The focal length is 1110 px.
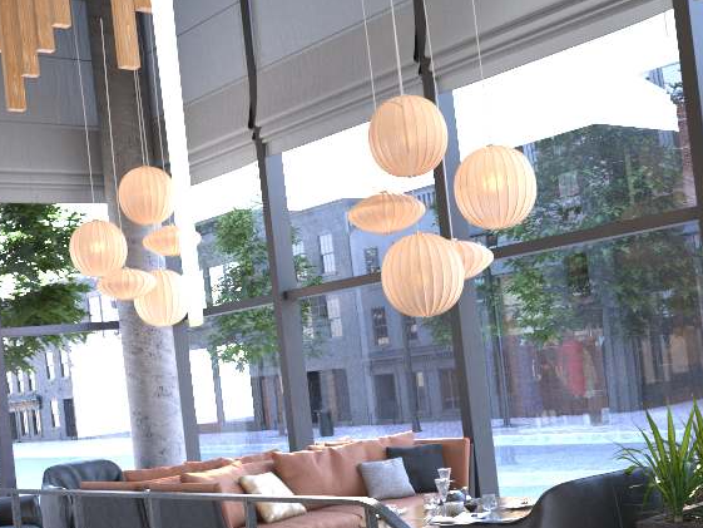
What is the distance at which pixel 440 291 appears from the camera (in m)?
6.13

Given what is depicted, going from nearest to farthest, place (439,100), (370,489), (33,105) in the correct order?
(370,489)
(439,100)
(33,105)

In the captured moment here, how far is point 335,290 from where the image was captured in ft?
29.6

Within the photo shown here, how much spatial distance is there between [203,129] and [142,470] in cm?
390

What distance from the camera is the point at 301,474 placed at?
294 inches

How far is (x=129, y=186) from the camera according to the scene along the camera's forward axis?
29.5 ft

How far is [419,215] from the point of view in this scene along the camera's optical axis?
21.8ft

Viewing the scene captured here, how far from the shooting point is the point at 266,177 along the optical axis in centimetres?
958

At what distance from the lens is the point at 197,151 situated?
33.8ft

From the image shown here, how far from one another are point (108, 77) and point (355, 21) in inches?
120

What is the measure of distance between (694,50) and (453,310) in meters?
2.47

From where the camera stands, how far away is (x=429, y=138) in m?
6.40

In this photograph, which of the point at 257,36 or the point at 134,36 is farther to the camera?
the point at 257,36

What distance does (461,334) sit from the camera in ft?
25.9

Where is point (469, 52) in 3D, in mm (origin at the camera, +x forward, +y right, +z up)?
(7754, 809, 1450)

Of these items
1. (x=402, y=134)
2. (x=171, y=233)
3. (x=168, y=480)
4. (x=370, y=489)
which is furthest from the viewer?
(x=171, y=233)

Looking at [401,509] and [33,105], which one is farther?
[33,105]

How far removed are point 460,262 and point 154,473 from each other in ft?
8.63

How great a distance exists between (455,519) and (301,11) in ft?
17.5

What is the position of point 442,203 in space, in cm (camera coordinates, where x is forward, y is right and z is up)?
(801, 65, 43)

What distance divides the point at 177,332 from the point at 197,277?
27.2 ft

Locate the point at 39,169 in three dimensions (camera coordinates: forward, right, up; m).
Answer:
(10.44, -2.92, 0.87)
